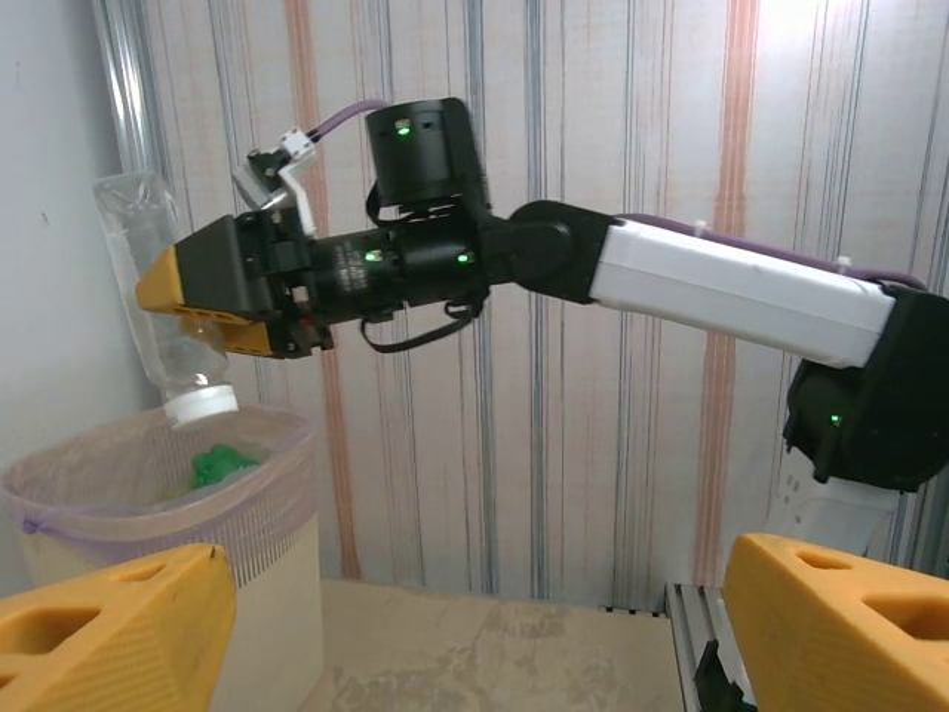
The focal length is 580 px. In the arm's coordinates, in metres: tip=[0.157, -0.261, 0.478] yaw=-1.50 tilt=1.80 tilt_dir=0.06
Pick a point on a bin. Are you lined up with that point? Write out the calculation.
Bin: at (134, 511)
Where the gripper would land, going straight down: below the image
Offset right in the image ≈ -0.269 m
Offset up in the image ≈ 0.317 m
Image right, in the arm's axes = (cos(yaw), sin(yaw)) = (cos(-1.50), sin(-1.50)) = (0.071, -0.997)
Image up, in the arm's axes = (-sin(yaw), cos(yaw)) = (0.997, 0.071)
Move = offset right * image right + offset up * image up = -0.269 * (0.071, -0.997) + 0.317 * (0.997, 0.071) = (0.297, 0.291) m
Goal = tip + move = (0.157, -0.261) + (0.297, 0.291) = (0.454, 0.030) m
Distance to move = sqrt(0.297^2 + 0.291^2) = 0.416 m
Lined up (within 0.02 m)? 0.416 >= 0.02, so no
